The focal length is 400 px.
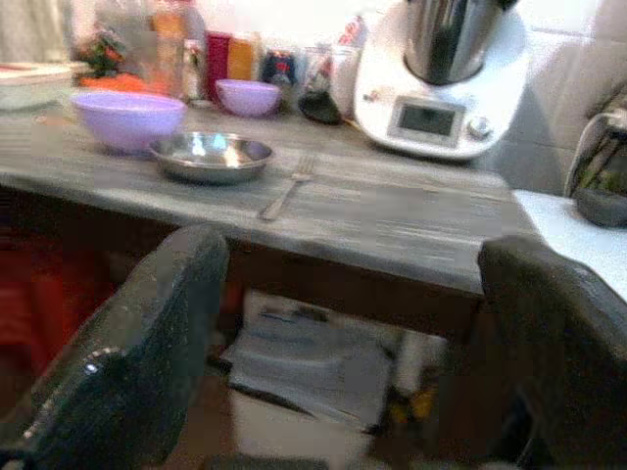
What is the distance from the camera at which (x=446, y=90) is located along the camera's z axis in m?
0.692

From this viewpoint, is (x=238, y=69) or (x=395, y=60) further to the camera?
(x=238, y=69)

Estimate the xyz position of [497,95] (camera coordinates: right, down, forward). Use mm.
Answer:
(316, -227, 671)

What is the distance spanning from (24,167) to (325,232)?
0.338 metres

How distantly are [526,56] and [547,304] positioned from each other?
0.761m

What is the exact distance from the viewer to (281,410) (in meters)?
0.804

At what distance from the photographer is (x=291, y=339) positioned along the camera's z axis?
87.9cm

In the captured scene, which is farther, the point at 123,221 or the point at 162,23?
the point at 162,23

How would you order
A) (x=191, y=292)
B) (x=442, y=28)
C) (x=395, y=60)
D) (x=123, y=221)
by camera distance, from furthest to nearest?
(x=395, y=60) > (x=442, y=28) > (x=123, y=221) > (x=191, y=292)

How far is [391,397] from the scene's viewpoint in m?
0.834

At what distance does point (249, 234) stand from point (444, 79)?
1.660 ft

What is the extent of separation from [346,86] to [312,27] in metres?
0.174

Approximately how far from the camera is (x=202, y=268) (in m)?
0.081

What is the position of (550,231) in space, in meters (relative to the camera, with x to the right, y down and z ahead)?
(0.281, 0.004, 0.463)

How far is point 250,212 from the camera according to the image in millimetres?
390

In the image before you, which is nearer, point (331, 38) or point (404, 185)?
point (404, 185)

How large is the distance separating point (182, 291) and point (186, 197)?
35.5 cm

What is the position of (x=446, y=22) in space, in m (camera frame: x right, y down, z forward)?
(0.216, -0.331, 0.632)

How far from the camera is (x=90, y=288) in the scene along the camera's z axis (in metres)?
0.787

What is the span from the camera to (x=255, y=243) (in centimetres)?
37.2

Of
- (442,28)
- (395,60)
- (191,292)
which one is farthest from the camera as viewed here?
(395,60)

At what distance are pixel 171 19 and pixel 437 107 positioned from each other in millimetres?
644

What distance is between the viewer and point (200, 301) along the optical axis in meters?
0.081
